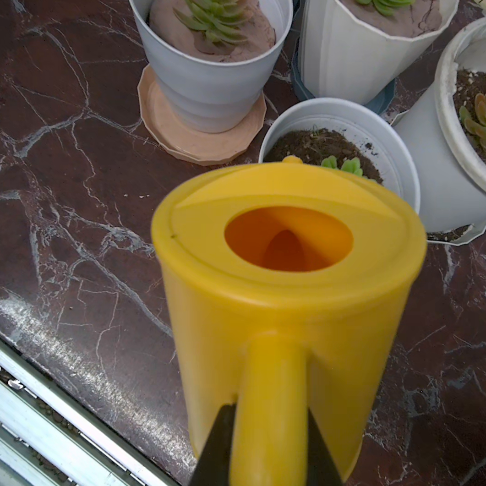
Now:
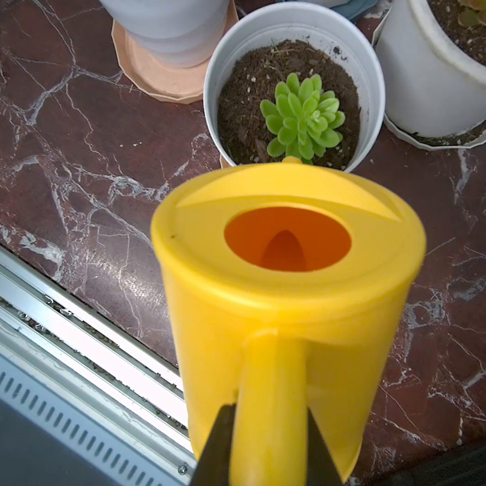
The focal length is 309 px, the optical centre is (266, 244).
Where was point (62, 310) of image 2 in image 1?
[11, 381]
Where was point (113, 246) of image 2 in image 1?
[97, 305]
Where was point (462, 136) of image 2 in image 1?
[448, 234]
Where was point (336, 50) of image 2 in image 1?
[368, 145]
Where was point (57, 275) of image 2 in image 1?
[14, 336]
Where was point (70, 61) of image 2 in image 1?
[82, 102]
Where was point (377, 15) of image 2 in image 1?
hidden
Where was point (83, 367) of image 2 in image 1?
[25, 463]
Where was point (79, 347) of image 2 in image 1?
[24, 434]
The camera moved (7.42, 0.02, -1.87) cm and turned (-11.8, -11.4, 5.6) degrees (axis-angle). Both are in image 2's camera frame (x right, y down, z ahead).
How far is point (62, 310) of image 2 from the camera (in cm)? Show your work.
Same point in image 1: (11, 381)
Lens distortion: small, but non-square pixels can throw off triangulation
Depth by eye ≈ 34.8 cm
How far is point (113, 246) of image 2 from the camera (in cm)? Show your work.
Same point in image 1: (97, 305)
Lens distortion: small
With the camera's turn undone = (97, 305) rotated by (11.8, 11.4, -5.6) degrees = (176, 250)
Shift in x = 176 − 113 = 63 px
Pixels from centre = 176 − 266 = -90 px
Depth = (focal length × move right − pixels from centre × move ahead) / shift = (309 × 7.42 − (-90) × (-1.87)) / 63 = (2292.78 − 168.3) / 63 = 2124.48 / 63 = 33.7 cm
